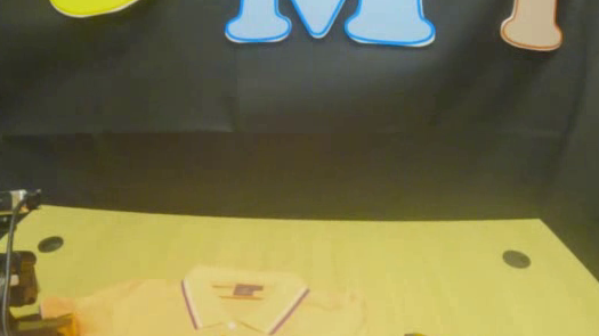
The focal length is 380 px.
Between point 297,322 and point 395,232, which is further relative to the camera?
point 395,232

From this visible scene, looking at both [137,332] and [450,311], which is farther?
[450,311]

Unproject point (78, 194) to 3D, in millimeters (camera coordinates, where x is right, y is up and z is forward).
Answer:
(-487, -58, 695)

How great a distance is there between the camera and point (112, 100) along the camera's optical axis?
24.62 inches

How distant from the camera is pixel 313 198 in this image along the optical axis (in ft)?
2.23

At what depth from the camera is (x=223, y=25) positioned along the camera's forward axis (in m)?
0.58

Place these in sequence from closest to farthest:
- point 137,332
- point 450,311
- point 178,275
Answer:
point 137,332
point 450,311
point 178,275

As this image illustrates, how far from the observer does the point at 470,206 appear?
0.67 metres

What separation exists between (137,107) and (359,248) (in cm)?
49.3

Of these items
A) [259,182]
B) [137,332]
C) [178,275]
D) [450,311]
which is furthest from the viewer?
[259,182]

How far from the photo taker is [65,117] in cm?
63.6

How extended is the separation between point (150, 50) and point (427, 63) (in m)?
0.49

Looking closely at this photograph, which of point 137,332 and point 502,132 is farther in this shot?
point 502,132

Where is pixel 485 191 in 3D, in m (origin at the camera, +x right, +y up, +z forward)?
(0.371, -0.050, 0.661)

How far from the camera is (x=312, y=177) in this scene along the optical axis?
0.66 metres

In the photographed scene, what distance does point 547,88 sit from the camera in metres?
0.57

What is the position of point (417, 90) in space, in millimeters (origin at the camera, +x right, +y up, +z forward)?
(203, 155, 600)

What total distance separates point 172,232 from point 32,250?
279 millimetres

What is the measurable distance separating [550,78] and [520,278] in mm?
429

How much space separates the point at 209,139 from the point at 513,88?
57.4 cm

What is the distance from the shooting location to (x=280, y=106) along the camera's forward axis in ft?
2.04

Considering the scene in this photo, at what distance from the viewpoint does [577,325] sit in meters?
0.37

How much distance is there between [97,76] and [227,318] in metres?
0.55
